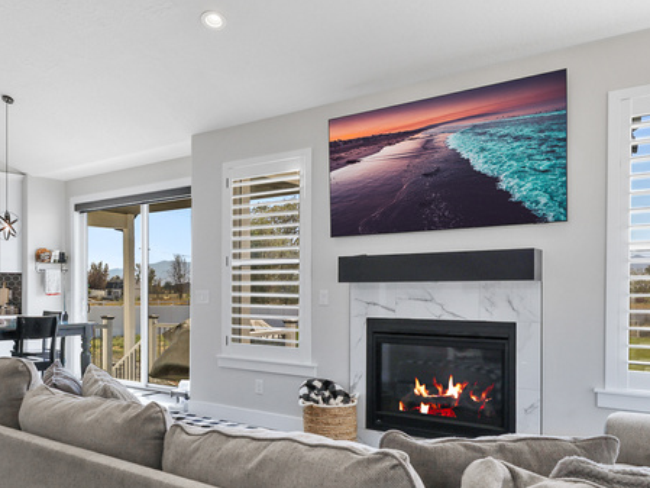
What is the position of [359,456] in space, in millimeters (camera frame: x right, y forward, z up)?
(57, 1212, -381)

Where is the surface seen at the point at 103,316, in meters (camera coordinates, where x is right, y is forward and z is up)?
(-2.51, 7.30, -0.81)

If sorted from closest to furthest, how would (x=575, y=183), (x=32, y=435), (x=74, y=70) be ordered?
(x=32, y=435) → (x=575, y=183) → (x=74, y=70)

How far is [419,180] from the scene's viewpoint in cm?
469

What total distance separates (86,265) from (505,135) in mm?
5046

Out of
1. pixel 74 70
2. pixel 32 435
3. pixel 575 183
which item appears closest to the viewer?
pixel 32 435

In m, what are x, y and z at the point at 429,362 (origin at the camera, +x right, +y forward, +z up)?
(0.66, 4.67, -0.80)

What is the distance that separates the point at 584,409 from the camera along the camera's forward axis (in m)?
4.10

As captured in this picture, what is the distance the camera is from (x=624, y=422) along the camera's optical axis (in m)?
2.43

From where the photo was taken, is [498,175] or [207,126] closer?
[498,175]

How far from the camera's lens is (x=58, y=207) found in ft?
24.9

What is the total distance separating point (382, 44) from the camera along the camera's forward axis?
4411mm

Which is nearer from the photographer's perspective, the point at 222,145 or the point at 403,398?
the point at 403,398

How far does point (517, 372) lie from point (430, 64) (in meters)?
1.98

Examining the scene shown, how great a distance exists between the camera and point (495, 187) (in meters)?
4.44

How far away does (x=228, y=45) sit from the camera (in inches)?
179

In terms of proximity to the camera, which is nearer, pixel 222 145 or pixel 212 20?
pixel 212 20

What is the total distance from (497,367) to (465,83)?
1.79 metres

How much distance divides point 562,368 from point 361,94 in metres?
2.22

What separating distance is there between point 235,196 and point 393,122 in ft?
4.71

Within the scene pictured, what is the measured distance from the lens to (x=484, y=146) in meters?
4.49

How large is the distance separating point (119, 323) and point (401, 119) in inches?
158

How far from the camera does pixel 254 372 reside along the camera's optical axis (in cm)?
533
